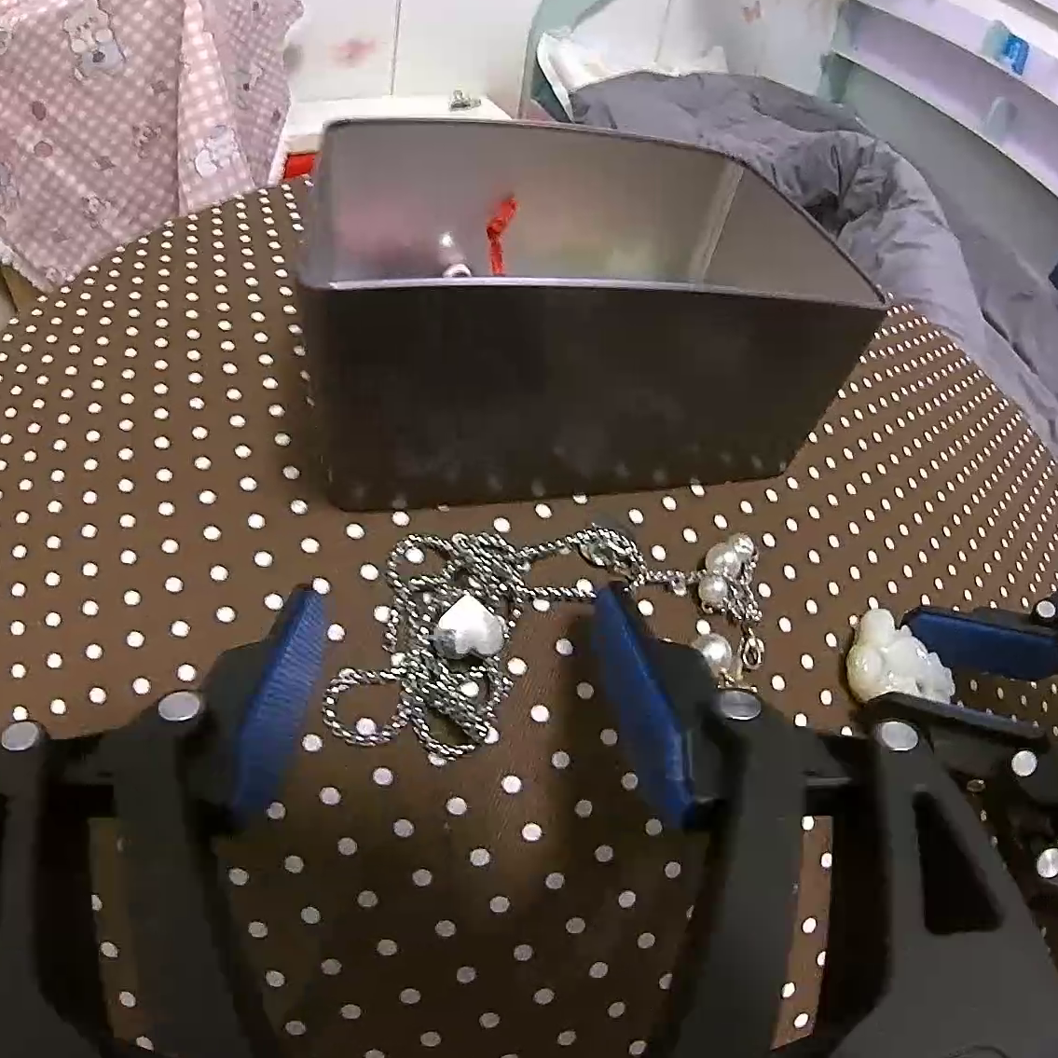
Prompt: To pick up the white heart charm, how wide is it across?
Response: 0.6 in

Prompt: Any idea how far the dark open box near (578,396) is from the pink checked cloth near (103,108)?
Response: The distance is about 34.3 in.

